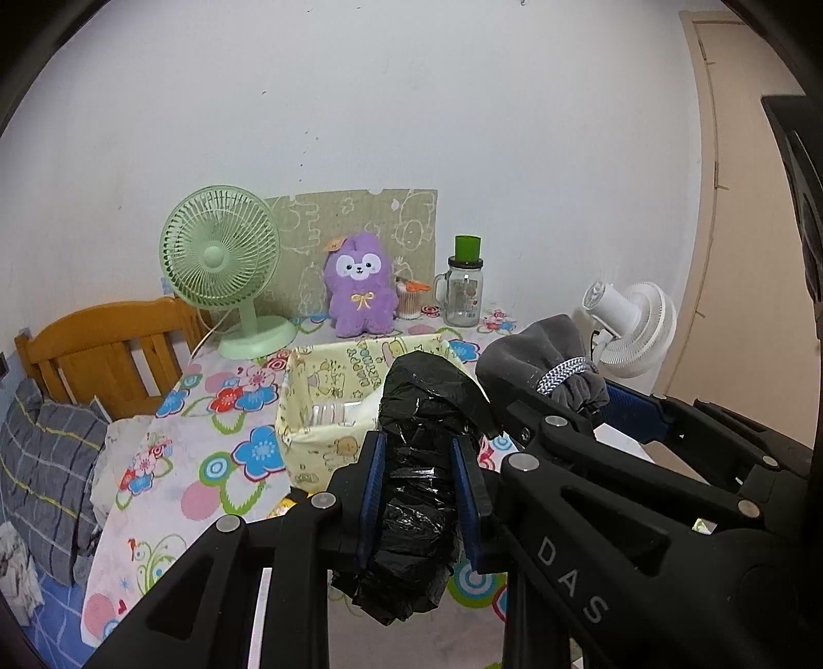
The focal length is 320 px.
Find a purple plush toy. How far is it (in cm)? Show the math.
Position in the image: (358, 270)
Edges: (329, 289), (389, 280)
Size in the image = √((389 - 329)² + (289 - 280)²) = 61 px
True size ≈ 12.3 cm
Depth = focal length × true size / size in the image = 320 × 12.3 / 61 = 64.5 cm
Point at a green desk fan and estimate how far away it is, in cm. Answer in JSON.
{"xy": [218, 240], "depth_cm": 38.8}
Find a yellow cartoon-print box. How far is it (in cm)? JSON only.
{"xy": [329, 374], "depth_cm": 39.1}
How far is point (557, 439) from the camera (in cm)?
7.3
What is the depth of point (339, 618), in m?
0.188
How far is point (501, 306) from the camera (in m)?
0.819
